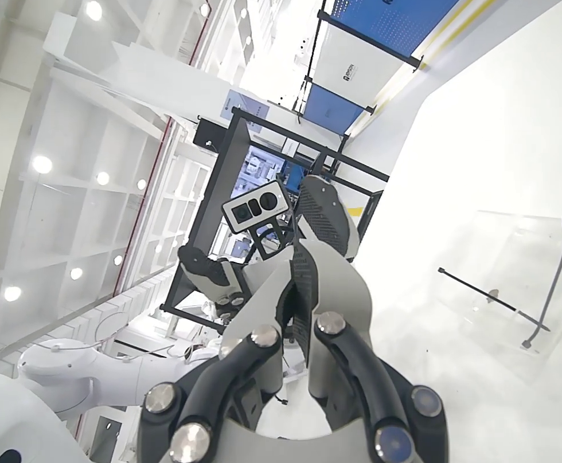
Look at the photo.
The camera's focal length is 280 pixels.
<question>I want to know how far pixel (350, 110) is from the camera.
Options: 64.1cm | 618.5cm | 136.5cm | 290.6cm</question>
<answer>290.6cm</answer>
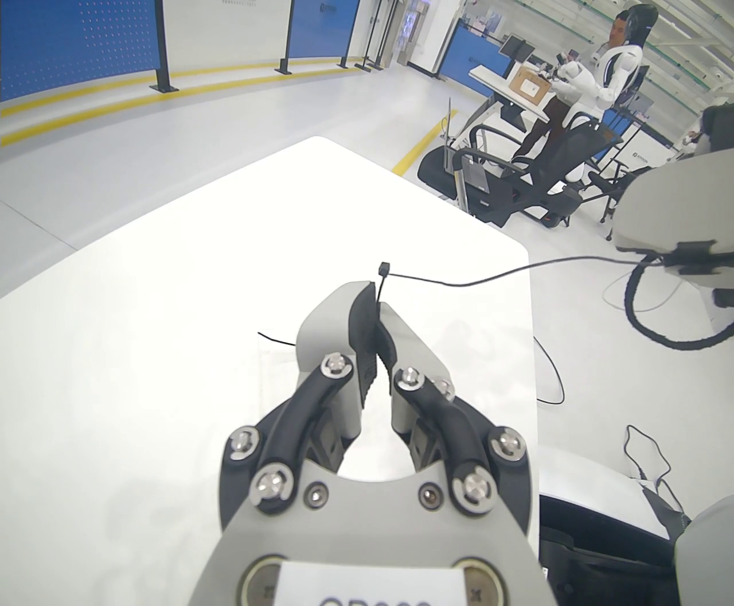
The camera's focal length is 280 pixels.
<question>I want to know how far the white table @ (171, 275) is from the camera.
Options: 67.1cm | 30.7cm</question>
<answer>30.7cm</answer>
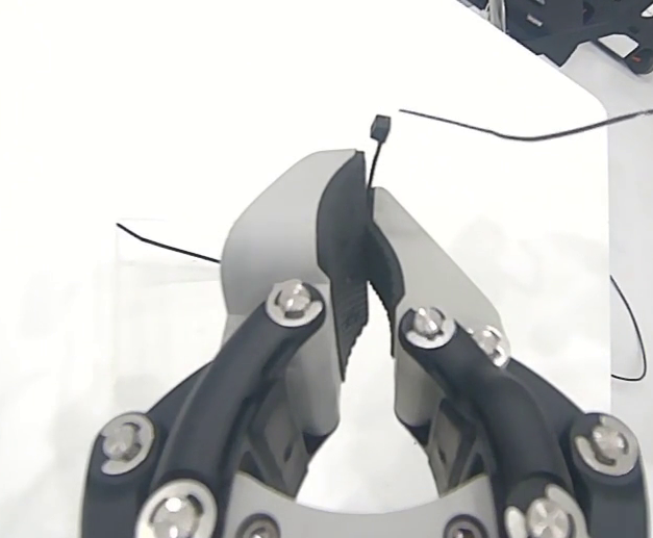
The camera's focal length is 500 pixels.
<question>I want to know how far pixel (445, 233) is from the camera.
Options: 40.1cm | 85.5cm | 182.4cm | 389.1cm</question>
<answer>40.1cm</answer>
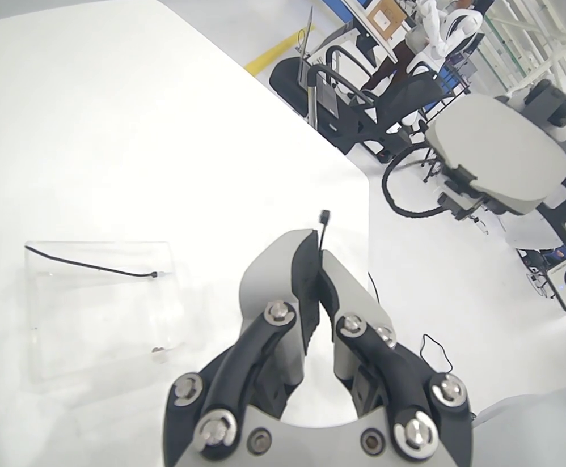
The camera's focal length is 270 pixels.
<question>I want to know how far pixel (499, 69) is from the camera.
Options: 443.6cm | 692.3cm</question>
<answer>443.6cm</answer>
